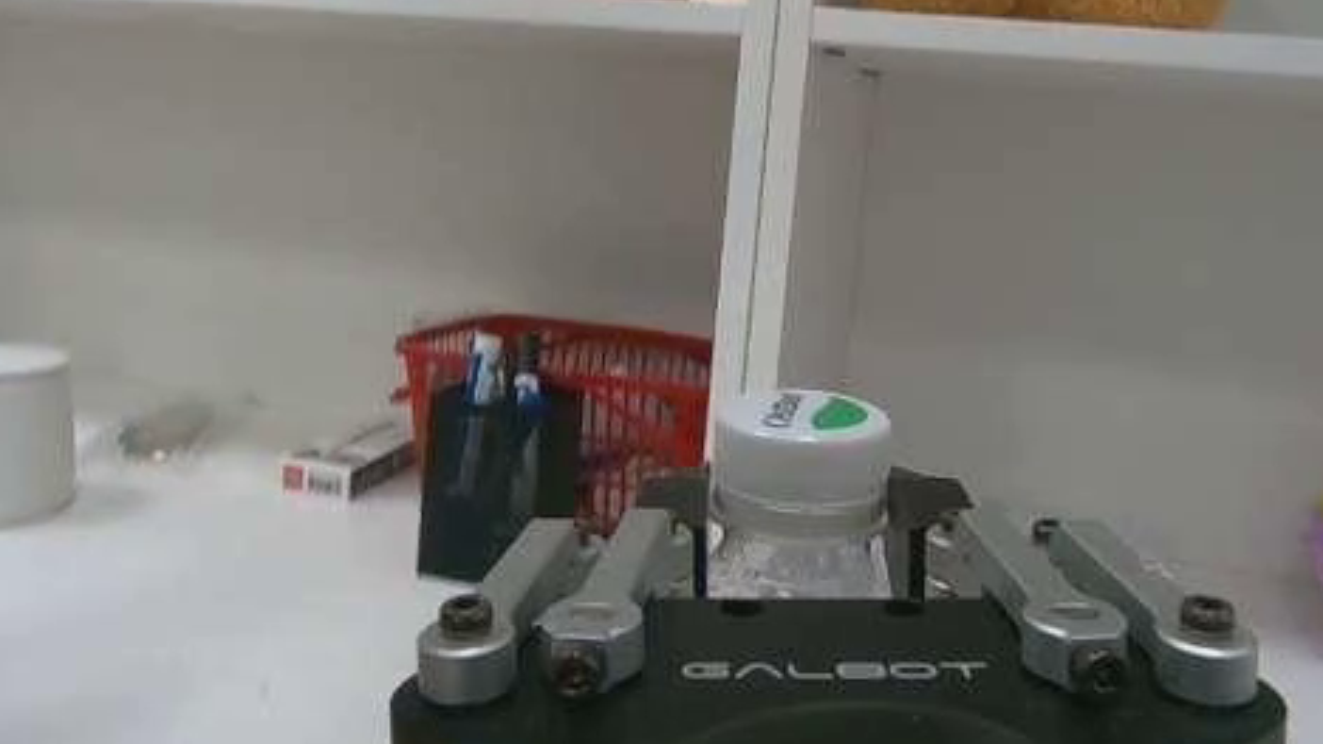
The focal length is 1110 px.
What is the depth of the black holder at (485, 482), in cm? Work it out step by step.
Physical size ~ 8.8 cm
Endpoints: (424, 480), (576, 486)
Apparent size = sqrt((576 - 424)**2 + (486 - 480)**2) = 152 px
Distance from the camera = focal length * physical size / apparent size = 1110 * 8.8 / 152 = 64.3 cm
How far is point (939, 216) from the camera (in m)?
0.82
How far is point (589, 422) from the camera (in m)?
0.71
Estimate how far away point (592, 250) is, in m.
0.89
